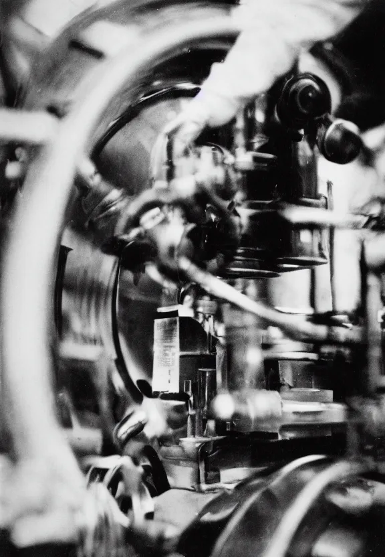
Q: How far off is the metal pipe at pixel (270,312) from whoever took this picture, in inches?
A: About 25.5 in
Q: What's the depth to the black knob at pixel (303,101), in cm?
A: About 65.2 cm
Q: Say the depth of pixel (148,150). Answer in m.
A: About 0.623 m
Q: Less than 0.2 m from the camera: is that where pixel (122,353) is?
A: No
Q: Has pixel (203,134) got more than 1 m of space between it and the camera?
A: No
